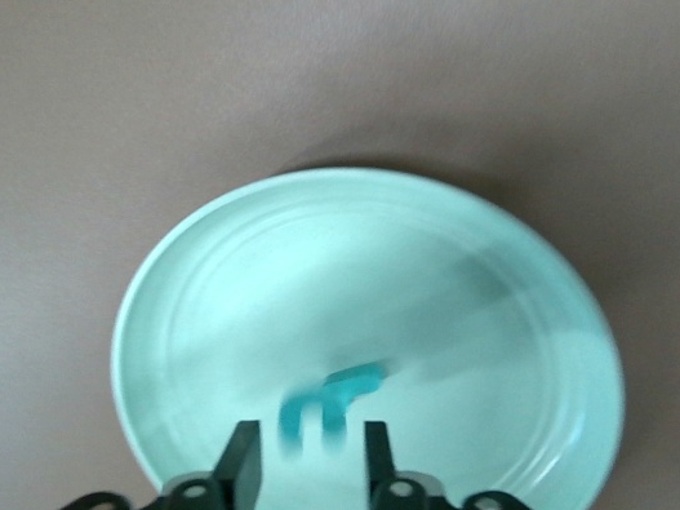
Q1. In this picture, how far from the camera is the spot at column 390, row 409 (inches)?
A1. 8.4 inches

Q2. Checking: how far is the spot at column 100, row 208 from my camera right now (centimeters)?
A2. 20.9 centimeters

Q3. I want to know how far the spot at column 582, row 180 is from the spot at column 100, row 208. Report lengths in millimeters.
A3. 189 millimeters

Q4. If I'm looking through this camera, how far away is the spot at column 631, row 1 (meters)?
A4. 0.156 meters

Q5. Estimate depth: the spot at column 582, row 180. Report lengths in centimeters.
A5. 17.6 centimeters

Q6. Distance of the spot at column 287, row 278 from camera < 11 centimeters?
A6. nope

